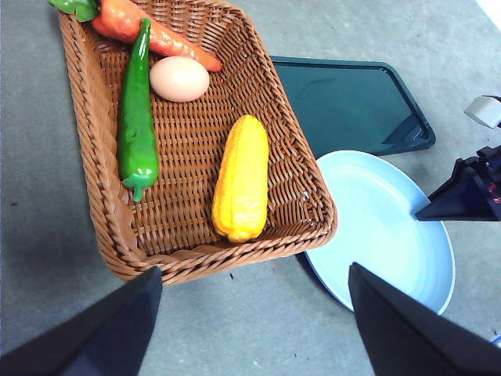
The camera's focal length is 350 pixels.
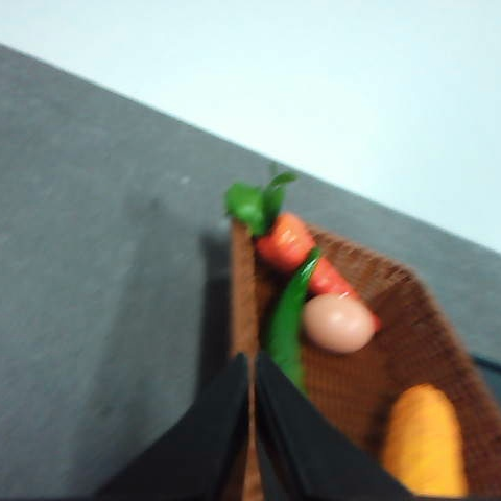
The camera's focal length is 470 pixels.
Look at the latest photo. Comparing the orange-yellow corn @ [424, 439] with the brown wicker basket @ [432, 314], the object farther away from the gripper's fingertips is the brown wicker basket.
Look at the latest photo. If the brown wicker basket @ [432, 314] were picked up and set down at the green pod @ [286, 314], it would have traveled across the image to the left.
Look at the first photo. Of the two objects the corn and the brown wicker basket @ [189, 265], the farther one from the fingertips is the corn.
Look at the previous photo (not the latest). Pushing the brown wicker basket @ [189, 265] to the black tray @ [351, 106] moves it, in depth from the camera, farther
